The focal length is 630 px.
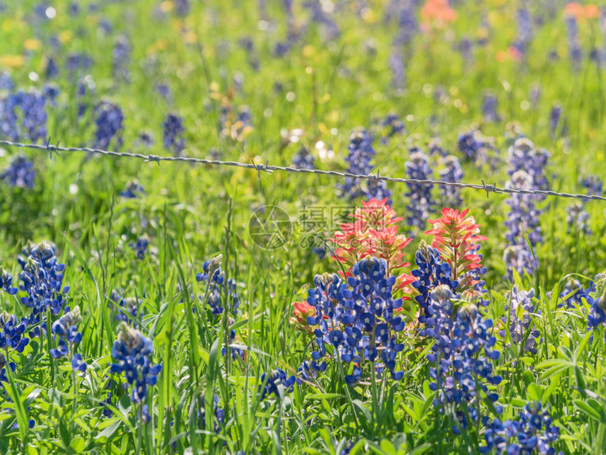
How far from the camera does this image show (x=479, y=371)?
1.71 metres

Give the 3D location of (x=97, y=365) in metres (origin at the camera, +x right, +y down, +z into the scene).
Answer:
(-0.64, 0.43, 1.97)

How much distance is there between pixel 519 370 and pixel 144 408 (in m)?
1.14

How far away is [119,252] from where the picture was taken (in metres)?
3.12

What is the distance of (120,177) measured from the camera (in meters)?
4.14

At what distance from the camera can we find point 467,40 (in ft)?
25.2

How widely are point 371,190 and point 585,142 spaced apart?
2.90 meters

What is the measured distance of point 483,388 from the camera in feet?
5.68

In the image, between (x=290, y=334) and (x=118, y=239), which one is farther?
(x=118, y=239)

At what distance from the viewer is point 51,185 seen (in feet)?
12.9

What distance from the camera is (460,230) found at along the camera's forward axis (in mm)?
2070

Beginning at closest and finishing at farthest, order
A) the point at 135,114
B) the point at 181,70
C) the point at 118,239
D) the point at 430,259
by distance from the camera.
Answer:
the point at 430,259
the point at 118,239
the point at 135,114
the point at 181,70

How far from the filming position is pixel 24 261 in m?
2.23

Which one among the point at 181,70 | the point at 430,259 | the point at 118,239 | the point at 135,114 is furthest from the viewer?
the point at 181,70

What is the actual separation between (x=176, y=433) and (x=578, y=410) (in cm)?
116

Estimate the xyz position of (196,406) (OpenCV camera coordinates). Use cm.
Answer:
(-31, 51, 183)

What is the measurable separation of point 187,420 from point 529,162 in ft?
7.44

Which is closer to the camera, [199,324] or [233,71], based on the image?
[199,324]

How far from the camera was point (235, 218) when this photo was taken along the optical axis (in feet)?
11.1

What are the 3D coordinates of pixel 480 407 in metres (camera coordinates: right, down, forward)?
(0.52, 0.52, 1.84)

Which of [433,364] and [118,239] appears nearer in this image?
[433,364]

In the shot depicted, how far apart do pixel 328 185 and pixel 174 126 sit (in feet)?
4.07

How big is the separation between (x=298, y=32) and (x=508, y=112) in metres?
3.11
